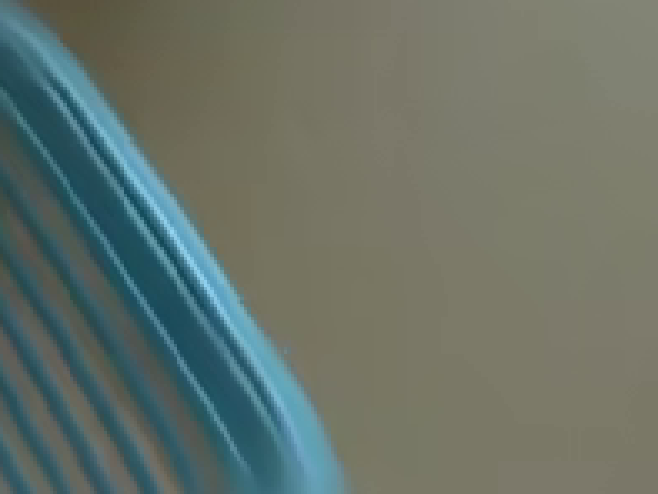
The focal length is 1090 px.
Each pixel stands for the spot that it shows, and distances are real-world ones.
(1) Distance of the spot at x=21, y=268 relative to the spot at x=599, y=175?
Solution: 29.0 cm
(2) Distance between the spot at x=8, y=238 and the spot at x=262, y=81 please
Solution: 22.2 cm
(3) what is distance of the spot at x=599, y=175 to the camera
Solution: 55.7 cm
